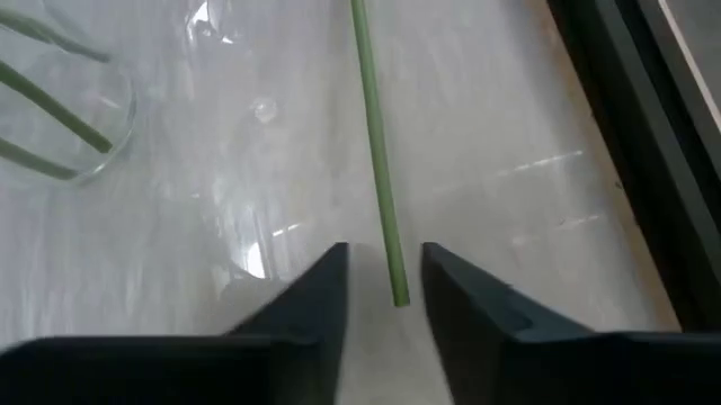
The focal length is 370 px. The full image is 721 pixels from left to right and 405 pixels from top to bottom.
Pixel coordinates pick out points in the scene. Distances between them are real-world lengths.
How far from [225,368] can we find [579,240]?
0.417 feet

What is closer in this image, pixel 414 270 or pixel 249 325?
pixel 249 325

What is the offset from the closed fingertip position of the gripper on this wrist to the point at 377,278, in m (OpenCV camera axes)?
(-0.004, 0.008, 0.013)

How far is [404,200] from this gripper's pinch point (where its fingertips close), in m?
0.025

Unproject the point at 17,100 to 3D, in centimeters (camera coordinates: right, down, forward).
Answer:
(-12.9, -3.7, 13.7)

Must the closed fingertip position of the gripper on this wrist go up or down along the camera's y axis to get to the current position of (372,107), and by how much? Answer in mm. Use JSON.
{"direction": "up", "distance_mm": 51}

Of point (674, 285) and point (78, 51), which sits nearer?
point (674, 285)

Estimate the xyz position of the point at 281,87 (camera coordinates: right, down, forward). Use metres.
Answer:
(-0.029, -0.042, 0.137)

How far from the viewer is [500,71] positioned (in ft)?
0.443

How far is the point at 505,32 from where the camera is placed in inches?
5.44

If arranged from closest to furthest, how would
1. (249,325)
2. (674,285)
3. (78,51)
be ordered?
(249,325)
(674,285)
(78,51)

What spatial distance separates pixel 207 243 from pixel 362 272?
54 millimetres

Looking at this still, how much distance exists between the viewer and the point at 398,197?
126mm

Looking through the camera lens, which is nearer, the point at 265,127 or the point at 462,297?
the point at 462,297

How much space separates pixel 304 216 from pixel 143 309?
0.062 meters

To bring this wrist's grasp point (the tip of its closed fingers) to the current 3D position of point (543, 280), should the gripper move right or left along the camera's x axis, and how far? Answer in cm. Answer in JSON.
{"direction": "right", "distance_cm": 5.2}

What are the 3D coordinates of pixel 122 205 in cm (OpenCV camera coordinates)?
(-8.3, 0.2, 12.8)

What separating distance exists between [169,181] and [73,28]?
0.076 meters

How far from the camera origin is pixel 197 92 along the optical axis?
5.37 inches

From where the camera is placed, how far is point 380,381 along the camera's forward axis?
11.7cm

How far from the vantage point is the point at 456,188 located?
0.414 ft

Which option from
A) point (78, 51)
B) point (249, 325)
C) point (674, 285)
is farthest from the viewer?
point (78, 51)

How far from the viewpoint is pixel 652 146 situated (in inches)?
4.58

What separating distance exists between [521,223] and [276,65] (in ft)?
0.348

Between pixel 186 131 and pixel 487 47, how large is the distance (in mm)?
116

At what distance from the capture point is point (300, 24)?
0.141 m

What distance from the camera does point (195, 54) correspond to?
13.9 cm
